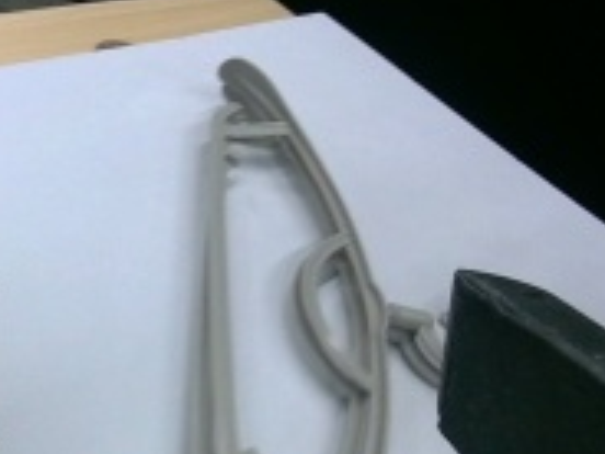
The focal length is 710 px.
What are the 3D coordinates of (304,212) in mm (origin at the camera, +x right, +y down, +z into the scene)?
(-1, -10, 504)

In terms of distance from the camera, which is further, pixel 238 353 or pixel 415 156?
pixel 415 156

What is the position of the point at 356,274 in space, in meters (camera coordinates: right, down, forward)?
(0.031, 0.029, 0.448)

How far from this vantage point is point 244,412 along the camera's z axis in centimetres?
35.8

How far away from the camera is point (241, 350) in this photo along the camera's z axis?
1.272ft

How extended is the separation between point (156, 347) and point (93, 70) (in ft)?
0.848

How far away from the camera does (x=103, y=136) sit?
473mm

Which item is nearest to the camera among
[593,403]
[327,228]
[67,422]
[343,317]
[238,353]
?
[593,403]

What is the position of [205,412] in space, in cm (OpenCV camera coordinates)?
(-4.7, 9.1, 34.2)

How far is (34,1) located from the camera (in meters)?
1.768

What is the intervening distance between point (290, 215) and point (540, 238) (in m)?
0.219

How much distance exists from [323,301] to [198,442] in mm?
142

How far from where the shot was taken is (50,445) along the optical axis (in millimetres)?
297

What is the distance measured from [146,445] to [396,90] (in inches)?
18.39

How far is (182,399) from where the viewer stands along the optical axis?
348 millimetres

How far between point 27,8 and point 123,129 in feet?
4.790

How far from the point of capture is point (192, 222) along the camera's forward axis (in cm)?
44.7

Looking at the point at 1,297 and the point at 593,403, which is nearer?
the point at 593,403

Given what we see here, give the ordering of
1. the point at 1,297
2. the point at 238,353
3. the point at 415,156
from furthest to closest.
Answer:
the point at 415,156
the point at 238,353
the point at 1,297

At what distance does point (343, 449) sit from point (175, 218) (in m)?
0.173

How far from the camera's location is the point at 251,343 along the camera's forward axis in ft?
1.296

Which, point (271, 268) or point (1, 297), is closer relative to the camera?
point (1, 297)

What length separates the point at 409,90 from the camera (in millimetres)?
707
